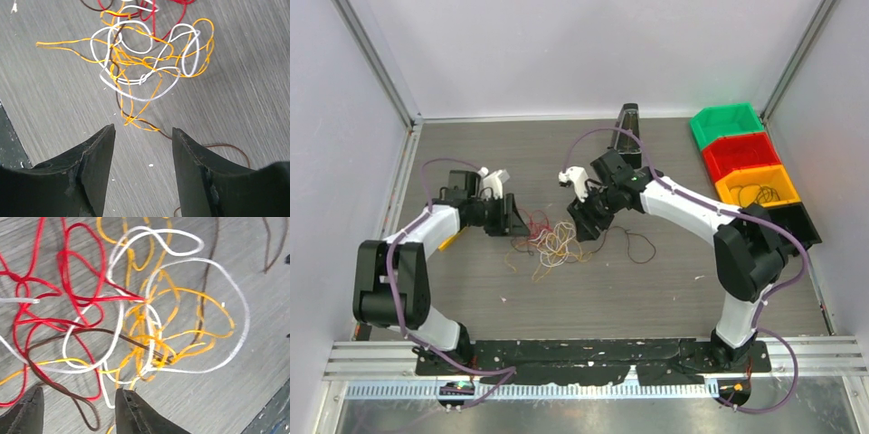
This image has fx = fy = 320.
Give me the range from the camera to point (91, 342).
Close to 0.223 metres.
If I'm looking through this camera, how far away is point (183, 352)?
About 0.307 metres from the camera.
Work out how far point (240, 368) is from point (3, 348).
Around 0.294 metres, point to point.
